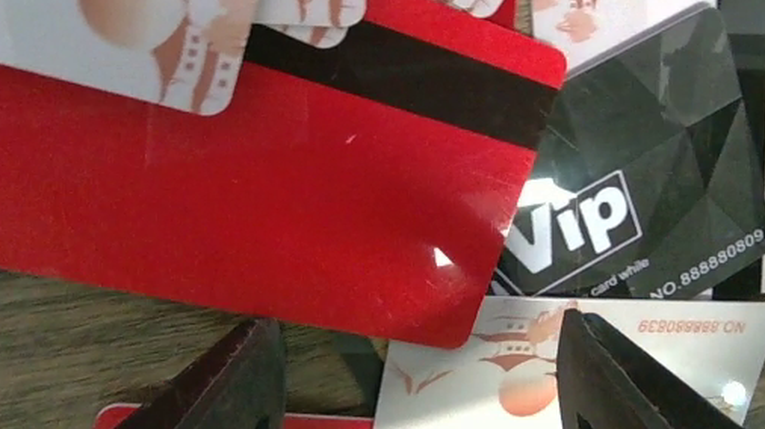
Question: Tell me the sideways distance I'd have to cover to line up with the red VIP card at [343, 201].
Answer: left: 0.5 in

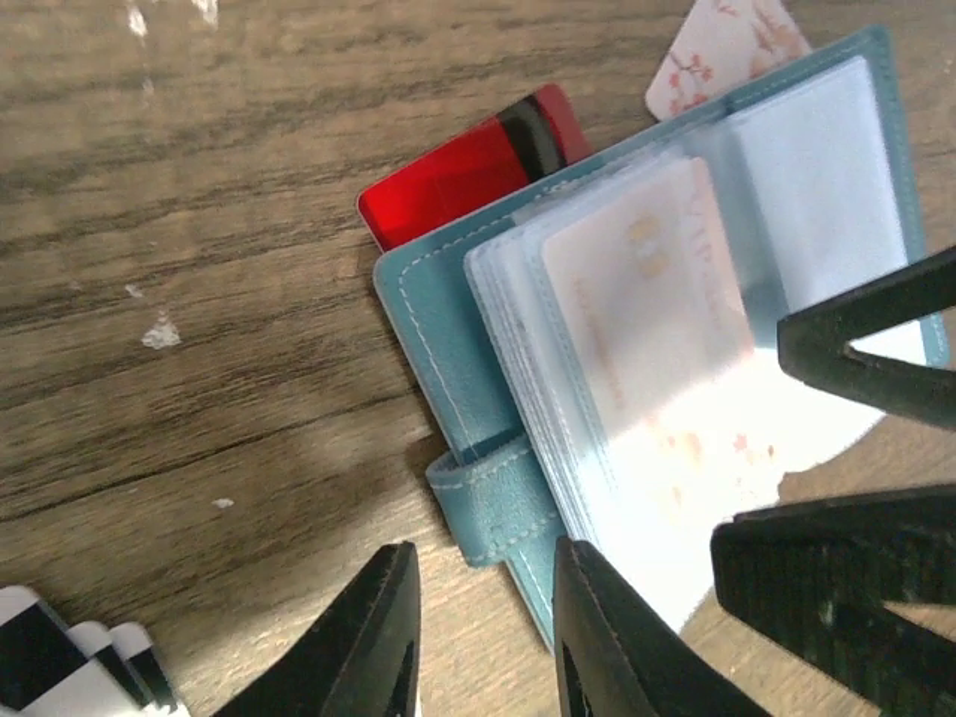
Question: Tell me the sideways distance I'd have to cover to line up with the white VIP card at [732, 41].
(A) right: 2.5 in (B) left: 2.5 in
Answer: A

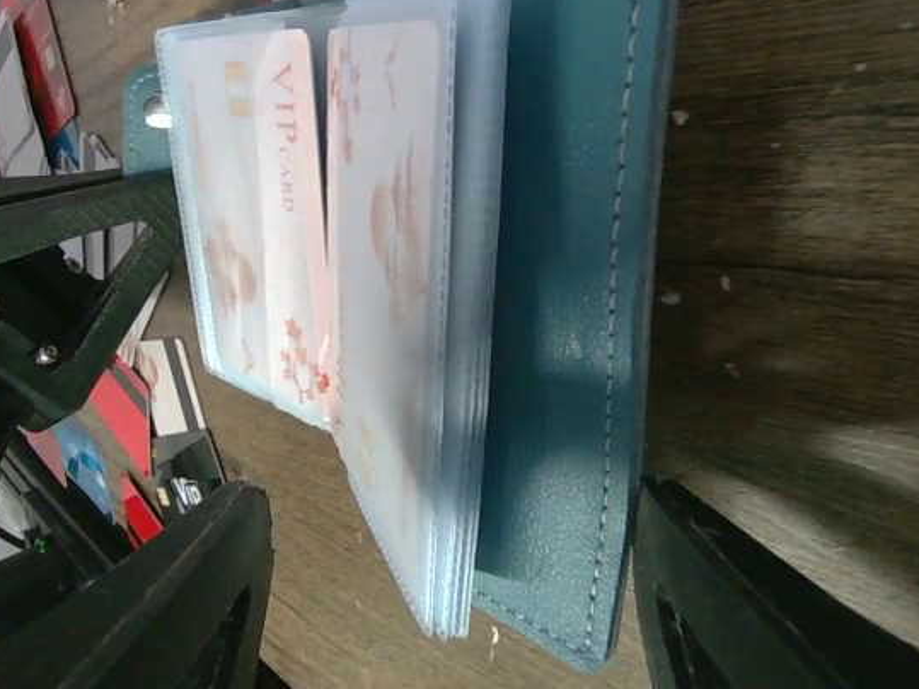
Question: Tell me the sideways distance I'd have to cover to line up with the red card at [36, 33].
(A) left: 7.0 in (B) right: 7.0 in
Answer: A

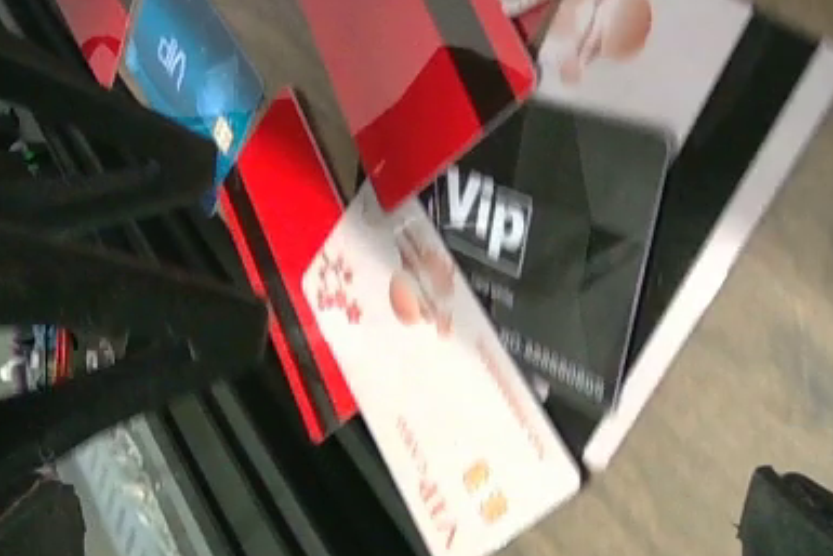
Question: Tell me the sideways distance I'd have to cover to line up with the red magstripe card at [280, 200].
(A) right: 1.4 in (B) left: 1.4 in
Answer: B

